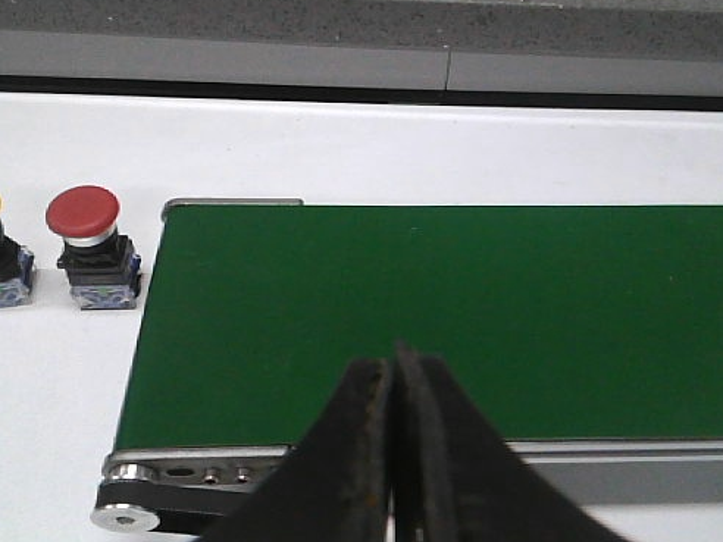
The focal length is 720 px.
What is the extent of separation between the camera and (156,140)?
1.828ft

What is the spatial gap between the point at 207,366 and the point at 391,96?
328 mm

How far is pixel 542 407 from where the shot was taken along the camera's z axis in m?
0.340

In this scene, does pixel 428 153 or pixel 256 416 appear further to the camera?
pixel 428 153

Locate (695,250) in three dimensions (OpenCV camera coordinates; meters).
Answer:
(0.190, -0.012, 0.405)

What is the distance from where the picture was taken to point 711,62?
22.27 inches

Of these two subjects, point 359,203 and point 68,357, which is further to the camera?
point 359,203

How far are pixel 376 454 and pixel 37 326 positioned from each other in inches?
16.17

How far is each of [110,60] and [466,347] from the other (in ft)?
1.268

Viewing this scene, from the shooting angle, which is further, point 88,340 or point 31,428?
point 88,340

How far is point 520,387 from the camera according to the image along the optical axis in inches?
13.63

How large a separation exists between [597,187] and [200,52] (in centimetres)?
32.4

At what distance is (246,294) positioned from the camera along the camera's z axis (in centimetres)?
37.9

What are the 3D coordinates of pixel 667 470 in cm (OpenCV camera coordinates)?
(14.8, 9.6, 34.9)

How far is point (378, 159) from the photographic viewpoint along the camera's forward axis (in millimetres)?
550

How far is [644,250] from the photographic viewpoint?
15.93 inches

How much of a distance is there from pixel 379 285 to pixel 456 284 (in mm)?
41

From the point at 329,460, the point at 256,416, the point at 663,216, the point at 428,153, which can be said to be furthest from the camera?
the point at 428,153

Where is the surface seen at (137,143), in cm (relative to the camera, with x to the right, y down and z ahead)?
(-17.0, -9.8, 55.4)

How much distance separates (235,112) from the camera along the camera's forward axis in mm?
580

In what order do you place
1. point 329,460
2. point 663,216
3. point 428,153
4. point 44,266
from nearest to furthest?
point 329,460 < point 663,216 < point 44,266 < point 428,153

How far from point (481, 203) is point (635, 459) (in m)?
0.233

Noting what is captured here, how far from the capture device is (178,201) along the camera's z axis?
0.419 metres
